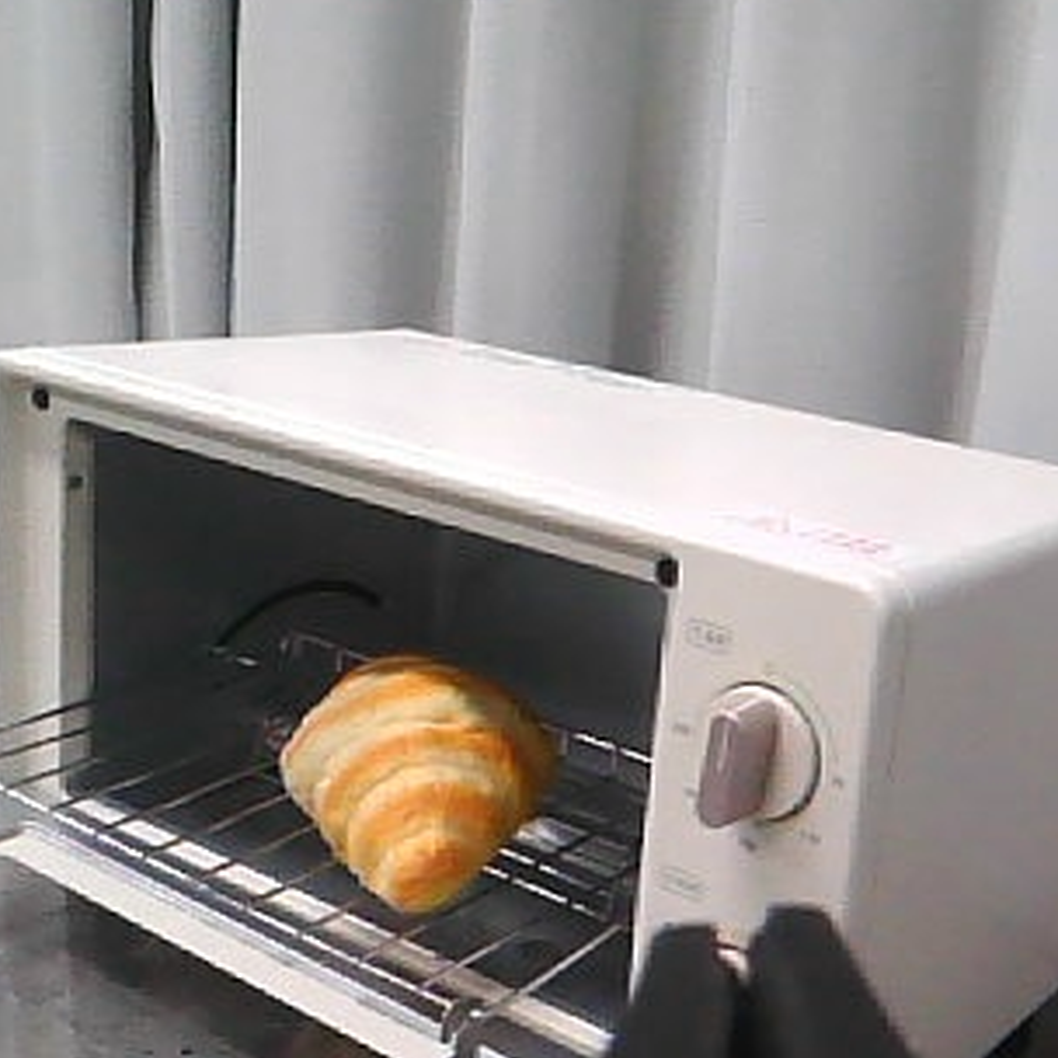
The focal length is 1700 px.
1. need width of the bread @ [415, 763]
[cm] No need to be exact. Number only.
7
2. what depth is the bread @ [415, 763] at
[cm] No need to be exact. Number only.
51
